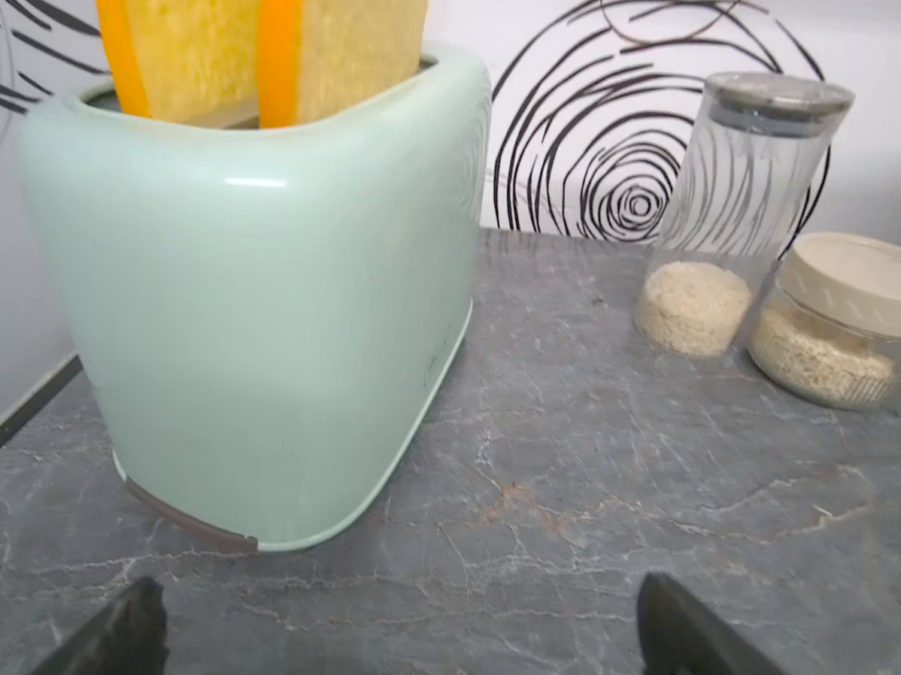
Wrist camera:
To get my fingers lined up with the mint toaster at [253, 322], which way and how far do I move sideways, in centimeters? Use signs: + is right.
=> -4.3
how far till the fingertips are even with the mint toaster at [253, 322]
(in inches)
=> 2.7
